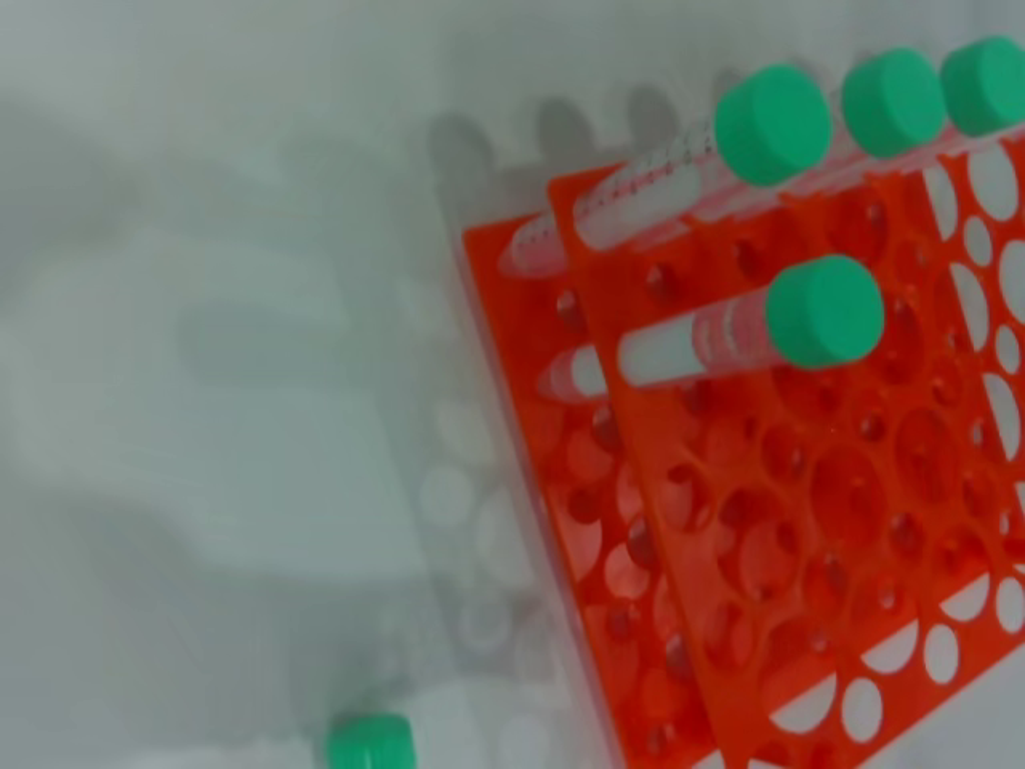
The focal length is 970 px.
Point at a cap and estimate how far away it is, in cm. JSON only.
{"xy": [774, 127], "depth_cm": 18.4}
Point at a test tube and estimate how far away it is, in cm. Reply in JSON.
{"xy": [817, 319], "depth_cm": 18.4}
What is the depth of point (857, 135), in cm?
20.9
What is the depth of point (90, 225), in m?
0.235
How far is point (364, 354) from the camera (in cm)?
26.6
